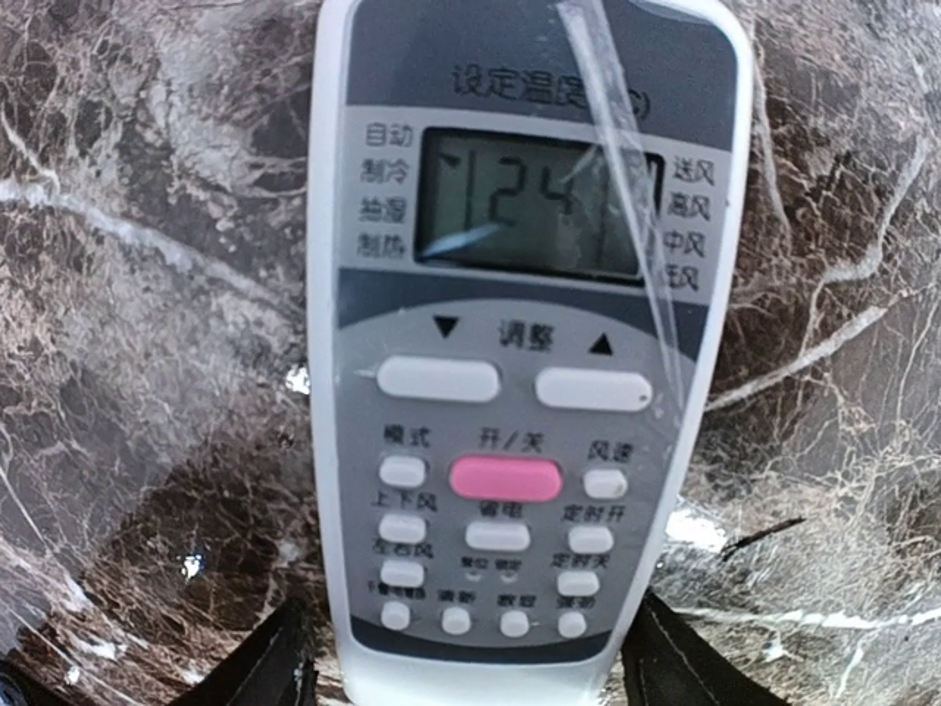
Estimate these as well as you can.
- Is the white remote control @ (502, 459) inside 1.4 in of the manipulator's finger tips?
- no
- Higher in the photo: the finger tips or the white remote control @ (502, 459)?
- the white remote control @ (502, 459)
